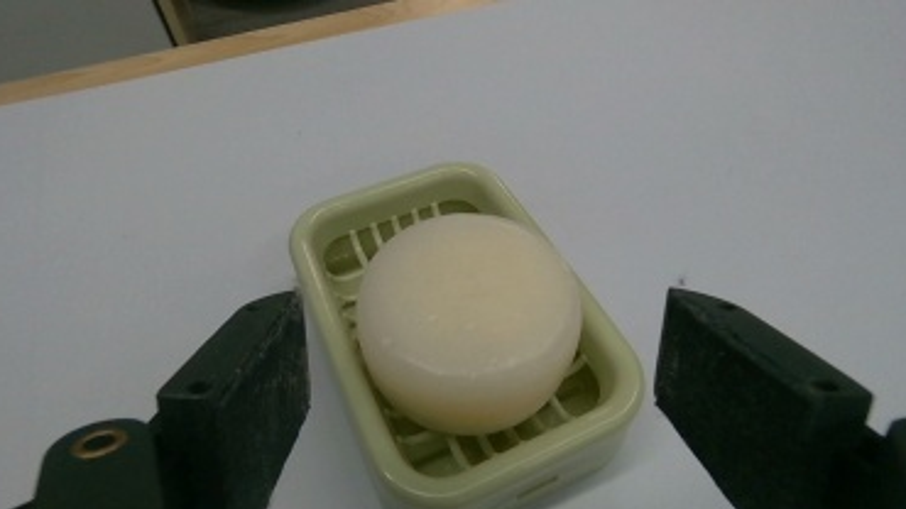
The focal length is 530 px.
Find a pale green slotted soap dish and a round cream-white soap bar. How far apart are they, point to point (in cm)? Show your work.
Pale green slotted soap dish: pixel (451, 480), depth ≈ 14.0 cm
Round cream-white soap bar: pixel (468, 289), depth ≈ 15.0 cm
Offset in the image plane ≈ 5.1 cm
Depth offset = 15.0 − 14.0 = 1.0 cm
Total distance = √(offset in the image plane² + depth offset²) = √(5.1² + 1.0²) = 5.2 cm
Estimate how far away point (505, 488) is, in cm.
14.4
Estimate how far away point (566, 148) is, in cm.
26.3
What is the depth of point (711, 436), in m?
0.084
